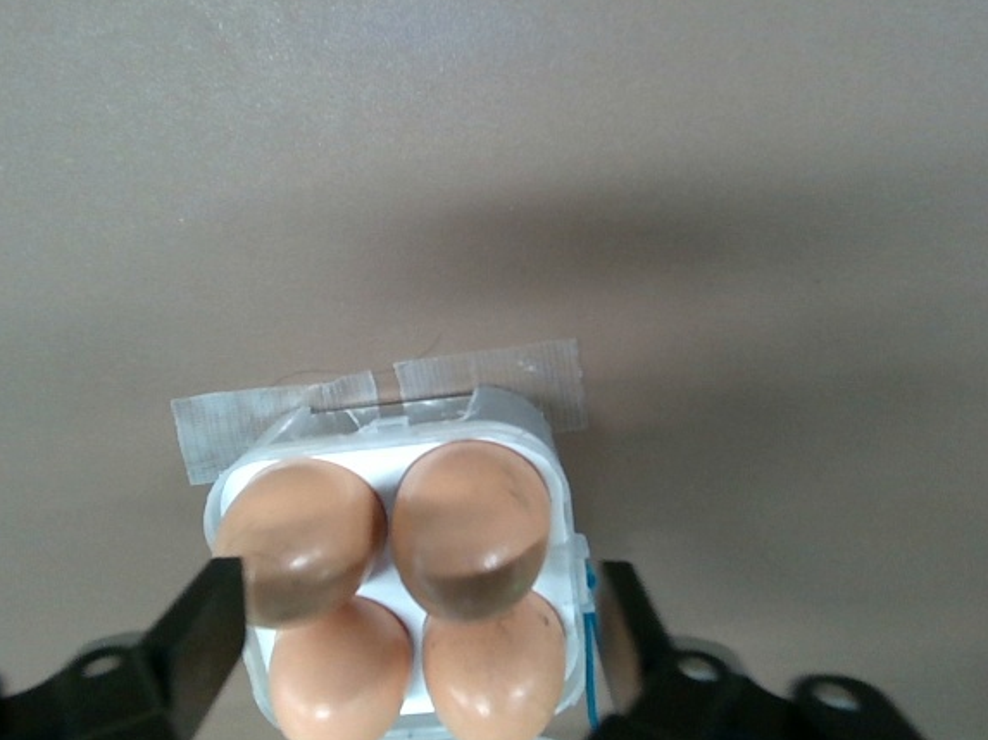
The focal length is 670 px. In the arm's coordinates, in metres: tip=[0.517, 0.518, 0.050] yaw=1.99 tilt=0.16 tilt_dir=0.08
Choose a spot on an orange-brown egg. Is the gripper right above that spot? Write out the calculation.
Orange-brown egg: pixel (464, 526)
Going straight down, the gripper lands at: (427, 582)
Offset right in the picture ≈ 0.010 m
Offset up in the picture ≈ 0.020 m
Picture right, in the arm's axes = (cos(yaw), sin(yaw)) = (cos(1.99), sin(1.99)) = (-0.407, 0.913)
Picture up, in the arm's axes = (-sin(yaw), cos(yaw)) = (-0.913, -0.407)
Move = offset right × picture right + offset up × picture up = 0.010 × (-0.407, 0.913) + 0.020 × (-0.913, -0.407) = (-0.022, 0.001) m
Goal = tip + move = (0.517, 0.518) + (-0.022, 0.001) = (0.495, 0.519) m
Distance to move = √((-0.022)² + 0.001²) = 0.022 m
Lined up (within 0.02 m)? 0.022 ≥ 0.02, so no
